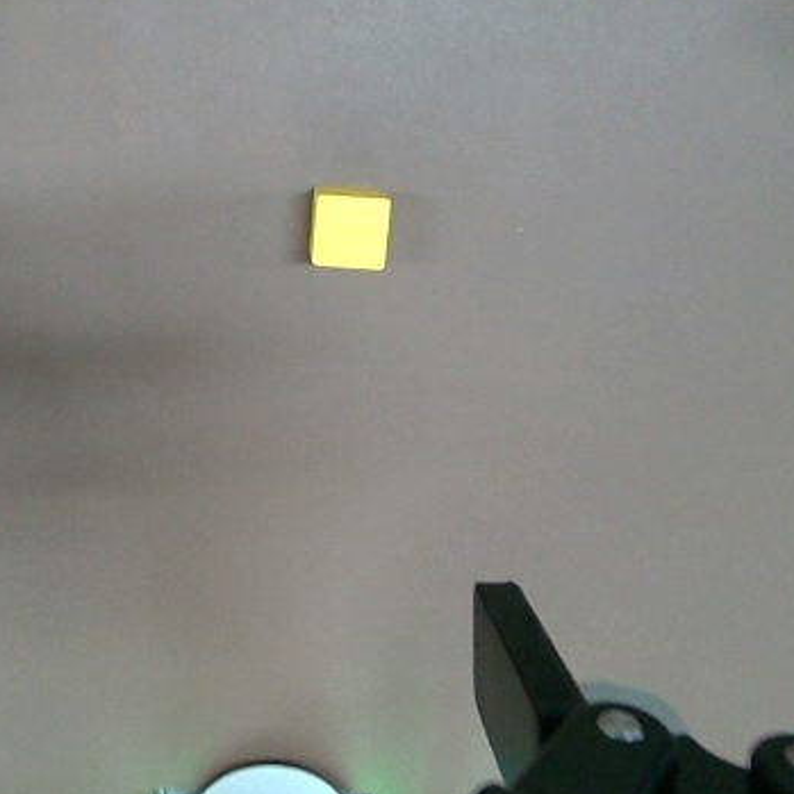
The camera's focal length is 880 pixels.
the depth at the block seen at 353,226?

The block seen at 353,226 sits 60.0 centimeters from the camera.

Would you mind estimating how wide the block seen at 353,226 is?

The real-world width of the block seen at 353,226 is close to 5.4 centimeters.

